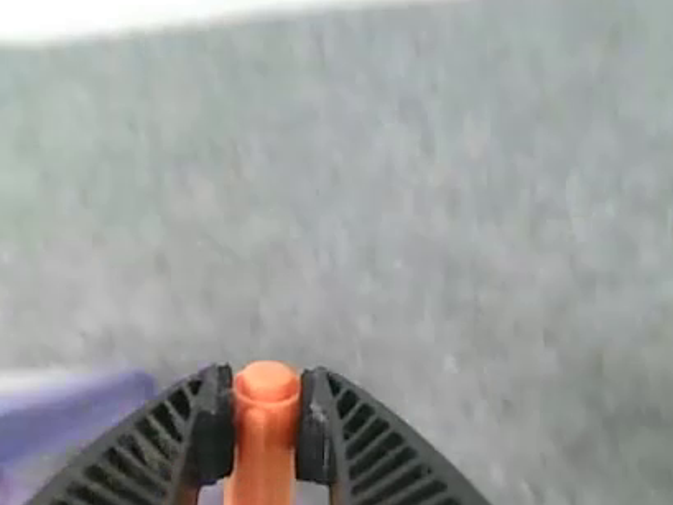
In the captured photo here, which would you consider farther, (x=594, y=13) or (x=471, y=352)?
(x=594, y=13)

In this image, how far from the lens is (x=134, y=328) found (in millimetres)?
337

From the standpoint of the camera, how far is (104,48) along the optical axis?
45.4 cm

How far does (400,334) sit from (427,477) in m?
0.21

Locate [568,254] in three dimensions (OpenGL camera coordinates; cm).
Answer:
(9.7, -0.1, -31.4)

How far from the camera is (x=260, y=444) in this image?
11.8 centimetres

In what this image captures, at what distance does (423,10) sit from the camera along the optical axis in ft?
1.36

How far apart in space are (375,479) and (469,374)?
0.20 metres

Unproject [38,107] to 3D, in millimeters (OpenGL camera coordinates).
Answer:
(-175, 85, -434)

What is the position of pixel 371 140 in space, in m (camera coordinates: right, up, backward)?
(0.017, 0.056, -0.371)

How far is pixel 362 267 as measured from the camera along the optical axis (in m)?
0.33

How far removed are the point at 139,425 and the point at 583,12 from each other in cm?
35.5

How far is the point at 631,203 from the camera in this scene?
322mm

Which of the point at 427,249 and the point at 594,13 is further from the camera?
the point at 594,13

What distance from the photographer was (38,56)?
0.46 m

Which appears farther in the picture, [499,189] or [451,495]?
[499,189]

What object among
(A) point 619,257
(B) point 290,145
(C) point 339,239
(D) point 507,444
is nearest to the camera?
(D) point 507,444

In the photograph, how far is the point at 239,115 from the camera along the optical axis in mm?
400

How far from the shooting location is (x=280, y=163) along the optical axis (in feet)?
1.23

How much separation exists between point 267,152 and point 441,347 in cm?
14.3

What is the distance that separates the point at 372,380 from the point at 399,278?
0.05m

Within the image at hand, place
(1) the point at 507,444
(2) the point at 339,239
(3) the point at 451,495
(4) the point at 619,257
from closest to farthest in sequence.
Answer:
1. (3) the point at 451,495
2. (1) the point at 507,444
3. (4) the point at 619,257
4. (2) the point at 339,239

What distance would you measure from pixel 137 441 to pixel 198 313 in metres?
0.23
